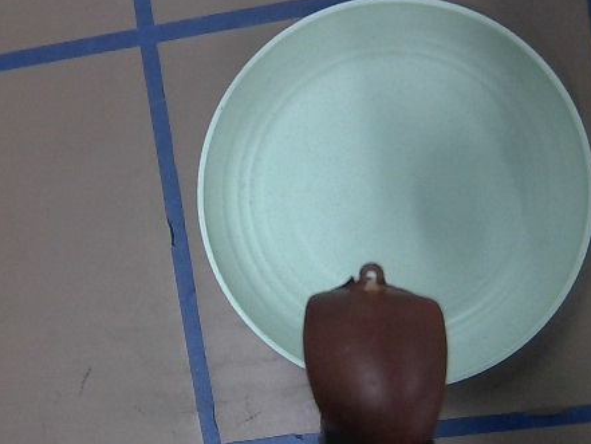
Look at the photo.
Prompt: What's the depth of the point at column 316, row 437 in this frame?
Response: 355 millimeters

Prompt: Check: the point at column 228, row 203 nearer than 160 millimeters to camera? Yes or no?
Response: no

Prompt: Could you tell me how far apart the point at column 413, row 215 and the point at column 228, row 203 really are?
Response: 101 millimeters

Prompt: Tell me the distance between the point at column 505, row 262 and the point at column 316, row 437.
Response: 145 millimeters

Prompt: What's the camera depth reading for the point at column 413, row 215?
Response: 334 millimeters

